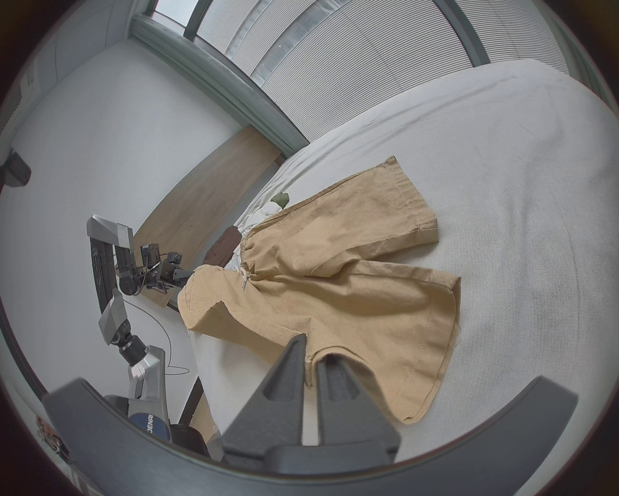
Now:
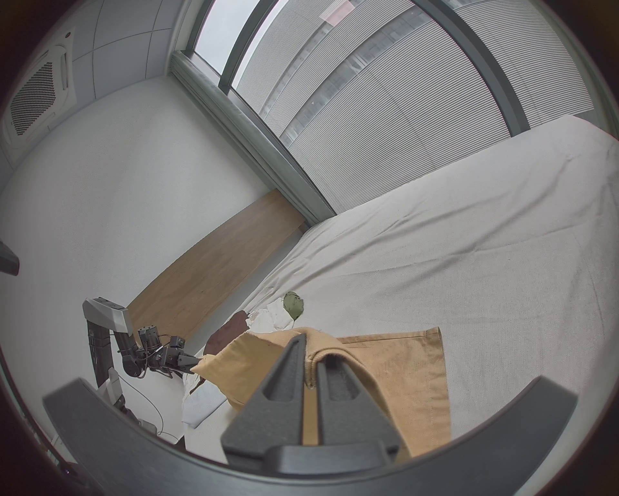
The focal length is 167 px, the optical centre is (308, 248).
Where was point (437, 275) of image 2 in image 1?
[392, 139]
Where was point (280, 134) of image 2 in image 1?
[250, 72]
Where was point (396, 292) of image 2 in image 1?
[362, 156]
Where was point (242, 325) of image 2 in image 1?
[235, 234]
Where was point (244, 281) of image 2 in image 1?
[230, 211]
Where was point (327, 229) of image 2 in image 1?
[304, 153]
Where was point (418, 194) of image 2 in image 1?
[383, 109]
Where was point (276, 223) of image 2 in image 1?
[254, 156]
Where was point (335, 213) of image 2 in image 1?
[309, 142]
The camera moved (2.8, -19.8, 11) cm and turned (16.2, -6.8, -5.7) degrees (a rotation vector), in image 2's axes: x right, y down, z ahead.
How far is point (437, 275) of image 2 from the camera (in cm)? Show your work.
Same point in image 1: (392, 139)
Lens distortion: too large to triangulate
Depth: about 27.2 cm
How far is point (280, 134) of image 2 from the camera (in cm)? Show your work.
Same point in image 1: (250, 72)
Lens distortion: too large to triangulate
Depth: about 118.4 cm
